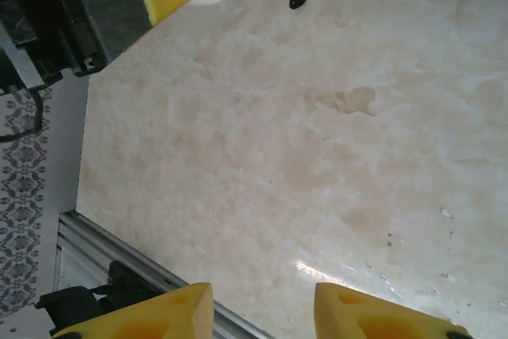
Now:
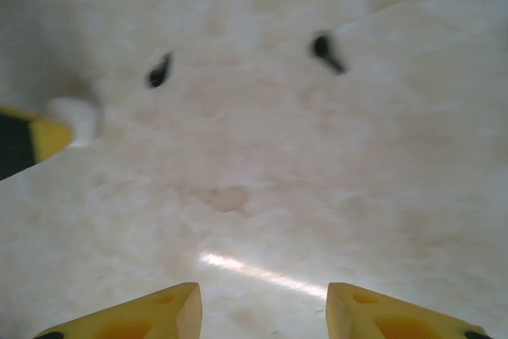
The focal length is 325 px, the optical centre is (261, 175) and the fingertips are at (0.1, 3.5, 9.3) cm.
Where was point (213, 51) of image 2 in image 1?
out of view
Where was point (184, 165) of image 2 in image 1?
[313, 75]
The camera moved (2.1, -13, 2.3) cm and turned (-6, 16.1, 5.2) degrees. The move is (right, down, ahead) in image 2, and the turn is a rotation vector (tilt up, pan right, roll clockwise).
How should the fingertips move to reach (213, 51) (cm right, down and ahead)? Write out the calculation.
In image 1: out of view, so can't triangulate
Estimated depth ≈ 27.3 cm
Right of the camera = (x - centre x) * depth / focal length = (213 - 261) * 27.3 / 325 = -4.0 cm
Down from the camera = (y - centre y) * depth / focal length = (51 - 175) * 27.3 / 325 = -10.4 cm
Offset = (right, down, depth) - fingertips = (-4.0, -10.4, 27.3) - (0.1, 3.5, 9.3) = (-4.1, -13.9, 18.0) cm
Between the fingers? no
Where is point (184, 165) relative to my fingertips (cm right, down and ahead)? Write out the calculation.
In image 1: (313, 75)
Lens distortion: small
With the camera's turn undone = (313, 75) rotated by (6, -16.1, -5.2) degrees = (210, 36)
Shift in y = 36 - 165 = -129 px
Pixels from centre = 36 - 175 = -139 px
Depth = (focal length * move down - pixels from centre * move ahead) / shift = (325 * (-13) - (-139) * 2.3) / (-129) = (-4225 - (-319.7)) / (-129) = -3905.3 / (-129) = 30.3 cm
Right of the camera ≈ -7.3 cm
Down from the camera ≈ -1.0 cm
Offset = (right, down, depth) - fingertips = (-7.3, -1.0, 30.3) - (0.1, 3.5, 9.3) = (-7.4, -4.5, 21.0) cm
Between the fingers? no
